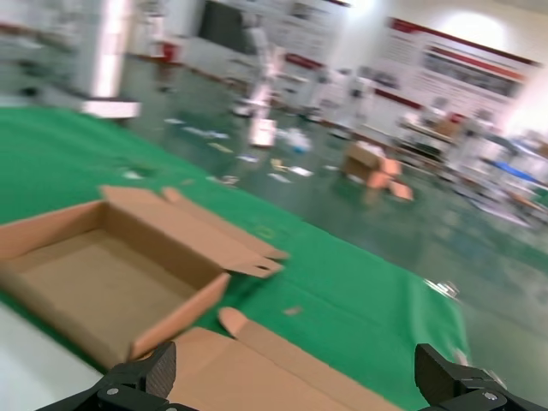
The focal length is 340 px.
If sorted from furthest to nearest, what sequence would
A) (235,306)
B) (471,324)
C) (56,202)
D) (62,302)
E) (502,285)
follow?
(502,285) > (471,324) > (56,202) > (235,306) > (62,302)

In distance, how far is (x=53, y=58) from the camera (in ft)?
15.696

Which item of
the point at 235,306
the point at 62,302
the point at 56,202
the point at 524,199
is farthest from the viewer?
the point at 524,199

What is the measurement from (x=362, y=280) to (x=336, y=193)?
314.4 centimetres

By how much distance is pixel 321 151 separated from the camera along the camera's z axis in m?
5.315

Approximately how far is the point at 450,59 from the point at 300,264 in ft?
21.627

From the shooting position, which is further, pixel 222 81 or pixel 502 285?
pixel 222 81

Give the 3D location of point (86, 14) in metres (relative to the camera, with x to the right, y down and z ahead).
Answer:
(-1.529, -1.569, 2.684)

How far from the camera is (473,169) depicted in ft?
20.069

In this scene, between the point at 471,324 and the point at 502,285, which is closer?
the point at 471,324

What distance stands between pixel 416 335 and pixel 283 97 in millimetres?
6786

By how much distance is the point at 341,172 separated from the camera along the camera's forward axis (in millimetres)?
4644

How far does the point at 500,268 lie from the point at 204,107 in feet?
15.007

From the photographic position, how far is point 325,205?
329.9 centimetres

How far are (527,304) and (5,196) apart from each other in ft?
11.995

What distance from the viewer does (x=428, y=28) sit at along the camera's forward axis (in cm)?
585.1

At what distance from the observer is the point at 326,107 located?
21.691 feet

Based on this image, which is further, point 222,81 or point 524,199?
point 222,81

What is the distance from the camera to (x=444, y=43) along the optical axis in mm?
5812

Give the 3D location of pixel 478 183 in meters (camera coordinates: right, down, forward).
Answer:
(3.690, -0.440, 6.069)

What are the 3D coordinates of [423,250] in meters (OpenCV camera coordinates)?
(1.398, 0.404, 3.167)

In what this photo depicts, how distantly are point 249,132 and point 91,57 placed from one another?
241.6 centimetres

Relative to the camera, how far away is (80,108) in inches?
106.97
